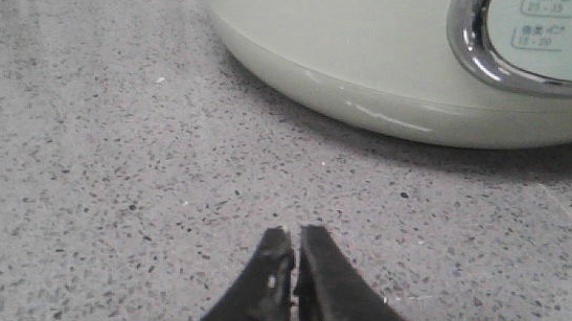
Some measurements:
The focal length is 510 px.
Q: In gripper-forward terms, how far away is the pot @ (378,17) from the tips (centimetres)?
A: approximately 9.0 cm
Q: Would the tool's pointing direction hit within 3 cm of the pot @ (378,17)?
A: no
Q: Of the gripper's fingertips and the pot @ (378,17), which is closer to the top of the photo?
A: the pot @ (378,17)
